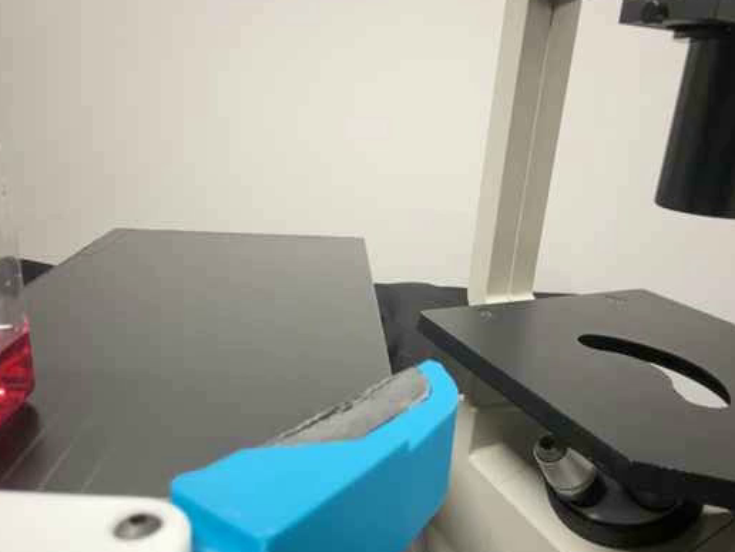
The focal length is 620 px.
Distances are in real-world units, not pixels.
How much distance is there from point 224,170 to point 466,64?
412 millimetres

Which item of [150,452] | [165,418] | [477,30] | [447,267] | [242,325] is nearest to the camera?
[150,452]

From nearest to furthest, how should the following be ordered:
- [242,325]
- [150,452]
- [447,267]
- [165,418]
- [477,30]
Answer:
[150,452]
[165,418]
[242,325]
[477,30]
[447,267]

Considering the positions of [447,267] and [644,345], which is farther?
[447,267]

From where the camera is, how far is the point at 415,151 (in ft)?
3.283

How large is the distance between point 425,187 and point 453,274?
159 mm

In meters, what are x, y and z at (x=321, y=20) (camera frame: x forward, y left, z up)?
(0.940, 0.069, 0.378)

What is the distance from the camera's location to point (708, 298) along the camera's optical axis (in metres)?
1.102

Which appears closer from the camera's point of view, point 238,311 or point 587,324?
point 587,324

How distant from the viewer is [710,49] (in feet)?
0.849

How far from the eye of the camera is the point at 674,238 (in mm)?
1072

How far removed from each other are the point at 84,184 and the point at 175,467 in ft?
2.919

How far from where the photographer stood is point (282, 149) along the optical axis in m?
0.995

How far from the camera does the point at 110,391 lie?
0.981 ft

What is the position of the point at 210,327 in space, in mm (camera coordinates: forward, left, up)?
(382, 97, -32)

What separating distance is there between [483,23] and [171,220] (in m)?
0.578

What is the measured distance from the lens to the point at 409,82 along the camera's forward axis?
3.180ft

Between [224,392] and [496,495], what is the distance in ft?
0.544

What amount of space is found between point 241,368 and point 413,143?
2.392ft

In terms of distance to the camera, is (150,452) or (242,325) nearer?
(150,452)

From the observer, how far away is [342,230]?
1.036m

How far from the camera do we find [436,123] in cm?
98.8

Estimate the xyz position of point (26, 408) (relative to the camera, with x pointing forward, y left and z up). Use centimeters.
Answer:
(27.9, 15.3, -6.0)
